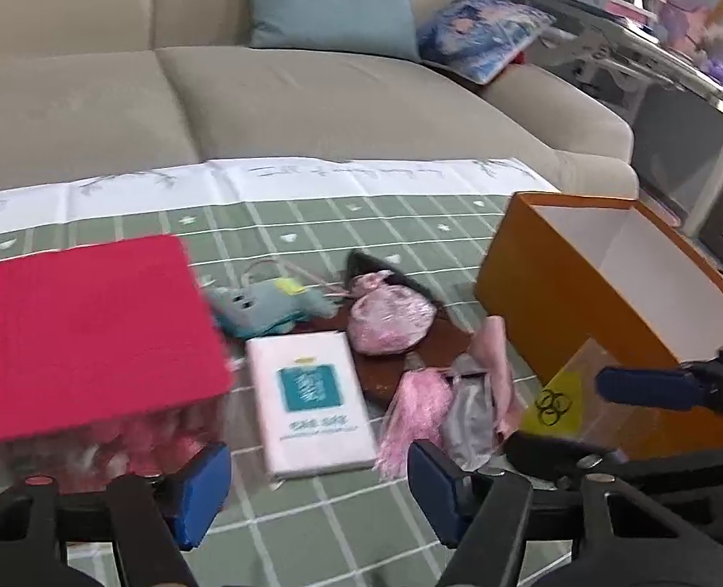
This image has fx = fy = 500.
Q1. Distance of the spot at (693, 371) from the lens (centimeters)?
A1. approx. 17.9 centimeters

Q2. The spot at (181, 88) nearer to the lens than the spot at (424, 76)?
A2. yes

Q3. Give me the depth of the spot at (470, 492). Report lengths in centimeters.
A3. approx. 10.0 centimeters

Q4. Where along the depth axis is the spot at (648, 380), counting from the camera (centimeters)?
A4. approx. 19.0 centimeters

Q5. How far is the spot at (648, 380) to the spot at (43, 106) (centimeters)?
A5. approx. 85.1 centimeters

Q6. does the spot at (43, 106) sit further than 40 centimeters away from the lens
A6. yes

Q7. What's the distance to the spot at (327, 84) from the camera position (centimeters)?
A7. approx. 86.3 centimeters

